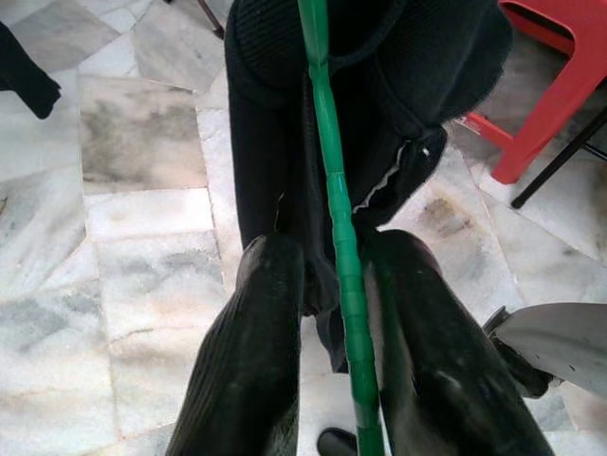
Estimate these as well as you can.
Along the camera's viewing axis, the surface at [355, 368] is 3.2 in out.
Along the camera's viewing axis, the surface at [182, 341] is 31.8 in out.
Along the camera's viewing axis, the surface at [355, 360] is 3.2 in out.
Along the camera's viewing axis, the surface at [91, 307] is 32.8 in out.
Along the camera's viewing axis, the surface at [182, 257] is 34.0 in out.
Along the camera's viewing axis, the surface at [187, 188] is 36.1 in out.
